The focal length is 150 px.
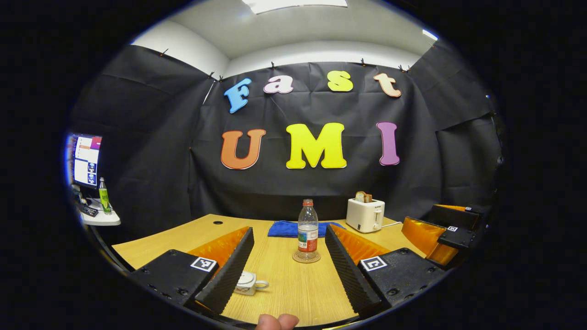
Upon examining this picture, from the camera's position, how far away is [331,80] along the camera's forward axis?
2.848ft

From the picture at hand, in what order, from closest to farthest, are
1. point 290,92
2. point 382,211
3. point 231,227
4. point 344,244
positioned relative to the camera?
1. point 344,244
2. point 382,211
3. point 231,227
4. point 290,92

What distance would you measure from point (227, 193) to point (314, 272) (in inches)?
28.53

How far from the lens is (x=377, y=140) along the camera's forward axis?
29.54 inches

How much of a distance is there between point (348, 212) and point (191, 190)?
1.026 m

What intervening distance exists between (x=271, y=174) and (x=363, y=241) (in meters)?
0.750

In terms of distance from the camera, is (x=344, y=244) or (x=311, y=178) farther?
(x=311, y=178)

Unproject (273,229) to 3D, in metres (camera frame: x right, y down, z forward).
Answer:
(-0.085, 0.317, 0.616)

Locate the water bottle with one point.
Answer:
[307, 229]

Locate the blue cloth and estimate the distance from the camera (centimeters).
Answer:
(286, 229), 61.2 centimeters

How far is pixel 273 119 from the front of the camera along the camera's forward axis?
0.904 meters

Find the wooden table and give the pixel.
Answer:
(284, 294)

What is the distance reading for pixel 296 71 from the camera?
946mm

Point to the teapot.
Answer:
(248,282)

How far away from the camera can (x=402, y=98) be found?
0.715m

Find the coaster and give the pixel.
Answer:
[307,257]

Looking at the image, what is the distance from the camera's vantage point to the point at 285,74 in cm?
96.7

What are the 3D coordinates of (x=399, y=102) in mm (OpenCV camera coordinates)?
(757, -527, 719)

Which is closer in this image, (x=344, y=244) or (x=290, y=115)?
(x=344, y=244)

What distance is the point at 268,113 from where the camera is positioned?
0.921m

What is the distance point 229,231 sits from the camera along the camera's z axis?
0.574 metres

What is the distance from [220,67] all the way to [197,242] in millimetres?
1744

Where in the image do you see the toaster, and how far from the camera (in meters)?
(365, 214), 0.535 meters
